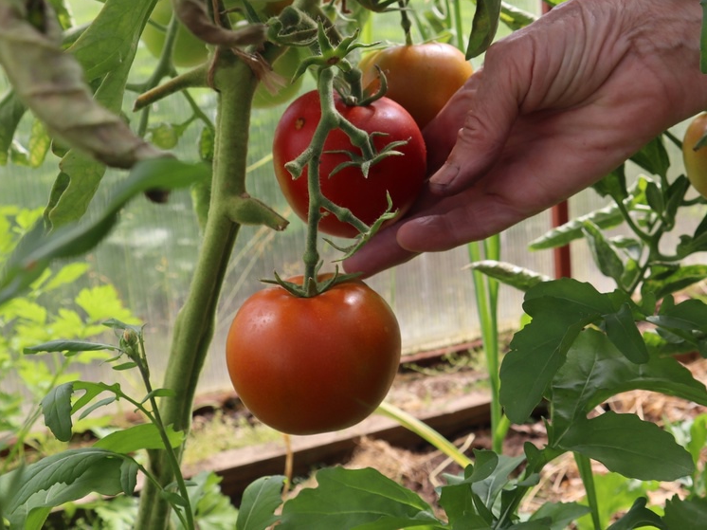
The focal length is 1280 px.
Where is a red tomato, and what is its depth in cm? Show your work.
Position in the image: (313, 356)
Edges: (226, 370), (399, 342)
Apparent size = sqrt((399 - 226)^2 + (370 - 342)^2) = 175 px
Physical size ≈ 7.4 cm
Depth = focal length * physical size / apparent size = 1280 * 7.4 / 175 = 54.1 cm
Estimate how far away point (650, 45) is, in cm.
61.9
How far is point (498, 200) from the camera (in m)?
0.632
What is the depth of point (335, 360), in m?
0.537
